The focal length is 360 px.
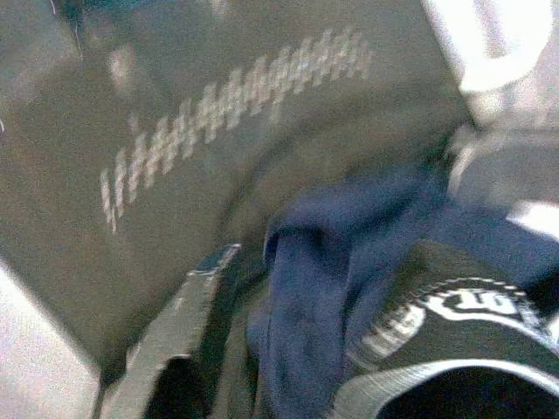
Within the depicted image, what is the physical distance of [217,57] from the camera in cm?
28.8

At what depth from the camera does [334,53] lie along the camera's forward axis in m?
0.322

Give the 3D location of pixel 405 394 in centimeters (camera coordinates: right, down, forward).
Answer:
(2.2, 3.3, 6.2)

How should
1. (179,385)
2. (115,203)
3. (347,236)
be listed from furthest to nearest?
(115,203), (347,236), (179,385)

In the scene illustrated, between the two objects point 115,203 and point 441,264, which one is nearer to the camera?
point 441,264

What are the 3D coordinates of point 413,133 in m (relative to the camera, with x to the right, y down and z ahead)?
(0.134, -0.078, 0.361)

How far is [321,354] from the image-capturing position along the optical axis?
21.8 centimetres

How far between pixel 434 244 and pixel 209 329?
0.059 m

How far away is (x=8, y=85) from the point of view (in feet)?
0.812

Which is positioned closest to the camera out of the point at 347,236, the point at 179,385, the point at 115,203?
the point at 179,385

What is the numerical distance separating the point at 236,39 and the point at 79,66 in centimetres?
12.1

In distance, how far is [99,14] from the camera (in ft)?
0.824

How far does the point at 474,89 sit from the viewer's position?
1.286 ft

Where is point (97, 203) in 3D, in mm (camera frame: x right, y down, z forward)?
(-149, -4, 283)

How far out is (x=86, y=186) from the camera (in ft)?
0.910

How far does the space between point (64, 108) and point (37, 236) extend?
0.329 feet

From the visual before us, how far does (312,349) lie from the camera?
22.3 centimetres

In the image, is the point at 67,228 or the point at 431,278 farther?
the point at 67,228

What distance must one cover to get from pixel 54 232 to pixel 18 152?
0.211 ft

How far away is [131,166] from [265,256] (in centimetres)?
13.1

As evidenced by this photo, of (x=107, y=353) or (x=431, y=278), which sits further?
(x=107, y=353)

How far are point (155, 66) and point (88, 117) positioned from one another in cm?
6.4

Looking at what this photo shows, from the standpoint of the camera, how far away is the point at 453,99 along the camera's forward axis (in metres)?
0.360
